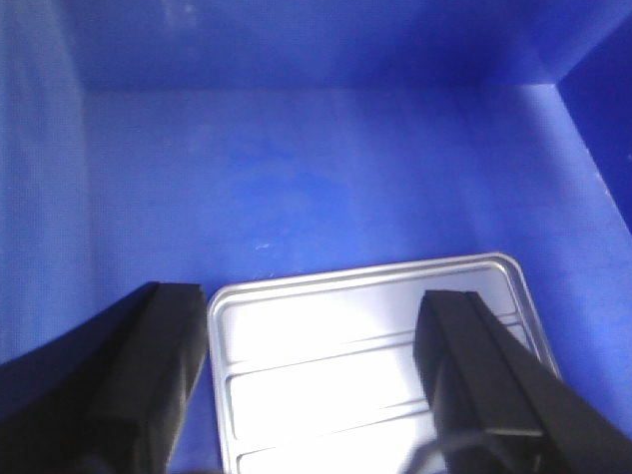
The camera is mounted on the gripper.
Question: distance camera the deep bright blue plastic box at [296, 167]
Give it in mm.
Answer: 377 mm.

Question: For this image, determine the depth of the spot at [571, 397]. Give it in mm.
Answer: 77 mm.

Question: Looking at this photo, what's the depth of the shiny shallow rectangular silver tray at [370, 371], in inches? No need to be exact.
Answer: 13 in.

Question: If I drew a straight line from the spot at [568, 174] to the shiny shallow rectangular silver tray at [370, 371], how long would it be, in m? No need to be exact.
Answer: 0.27 m.

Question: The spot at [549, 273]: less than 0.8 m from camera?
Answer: Yes.

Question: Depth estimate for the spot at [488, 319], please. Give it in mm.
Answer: 97 mm.

